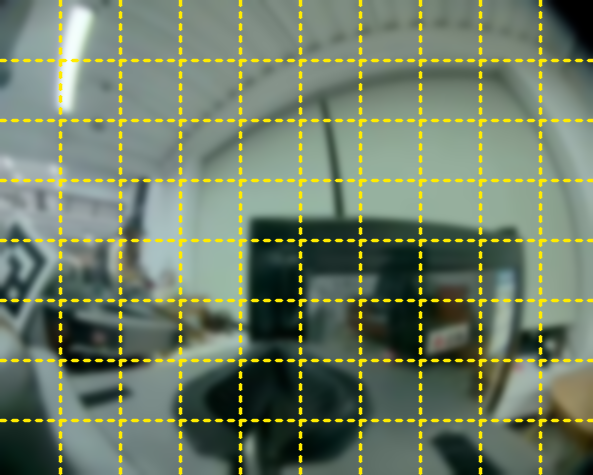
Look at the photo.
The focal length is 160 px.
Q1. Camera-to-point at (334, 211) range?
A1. 1.09 meters

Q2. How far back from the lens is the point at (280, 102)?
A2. 1.33 meters

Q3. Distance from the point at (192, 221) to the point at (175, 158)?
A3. 1.05 meters

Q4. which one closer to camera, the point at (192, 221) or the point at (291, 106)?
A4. the point at (291, 106)

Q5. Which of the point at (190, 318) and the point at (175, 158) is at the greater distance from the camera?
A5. the point at (175, 158)

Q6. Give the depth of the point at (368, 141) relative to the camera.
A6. 1.05 meters

